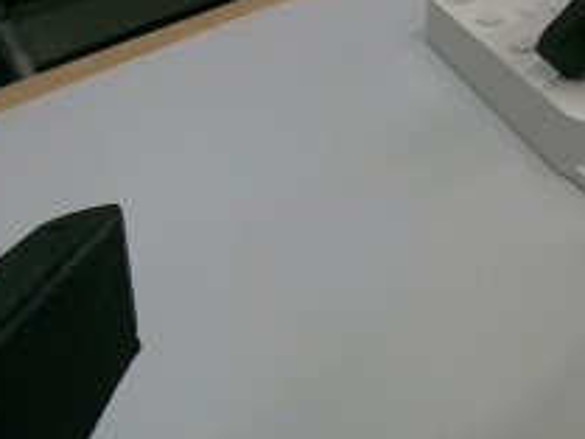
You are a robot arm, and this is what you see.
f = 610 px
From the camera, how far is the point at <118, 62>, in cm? Approx. 51.4 centimetres.
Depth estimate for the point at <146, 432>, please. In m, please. Approx. 0.212 metres.
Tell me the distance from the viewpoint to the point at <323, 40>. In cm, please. Approx. 47.0 centimetres.
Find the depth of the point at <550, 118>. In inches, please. Approx. 11.2 inches.
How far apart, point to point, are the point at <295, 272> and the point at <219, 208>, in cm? Approx. 6.9 centimetres.
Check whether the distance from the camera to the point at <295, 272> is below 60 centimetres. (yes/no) Yes.
